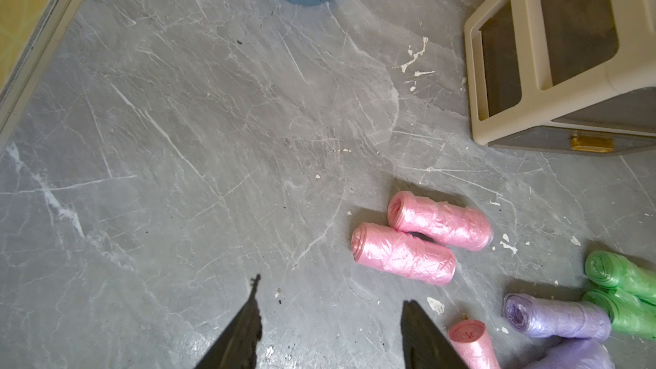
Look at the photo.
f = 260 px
[request] What depth would a depth sensor at the camera report for the pink roll at (388, 250)?
[a] 37.6 cm [b] 15.7 cm [c] 24.3 cm
[reply] [c]
[request] tool tip to the green roll at (611, 269), distance please
[a] 38.2 cm [b] 24.7 cm [c] 59.2 cm [d] 15.9 cm
[reply] [a]
[request] L/R offset to the pink roll at (388, 250) from the tips?
[a] 5.7 cm right [b] 5.7 cm left
[reply] [a]
